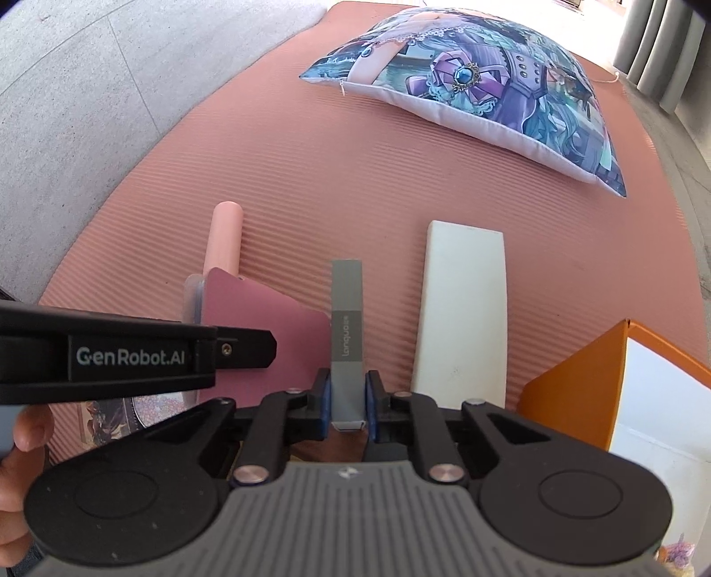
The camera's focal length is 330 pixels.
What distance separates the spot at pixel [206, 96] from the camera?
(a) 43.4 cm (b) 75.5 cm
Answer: a
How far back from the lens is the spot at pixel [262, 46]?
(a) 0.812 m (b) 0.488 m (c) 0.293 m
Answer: b
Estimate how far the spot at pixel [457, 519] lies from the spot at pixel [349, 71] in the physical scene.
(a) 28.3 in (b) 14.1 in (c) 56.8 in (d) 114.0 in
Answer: b
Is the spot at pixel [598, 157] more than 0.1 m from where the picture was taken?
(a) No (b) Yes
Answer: b
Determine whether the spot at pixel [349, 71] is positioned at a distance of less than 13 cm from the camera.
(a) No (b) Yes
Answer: a
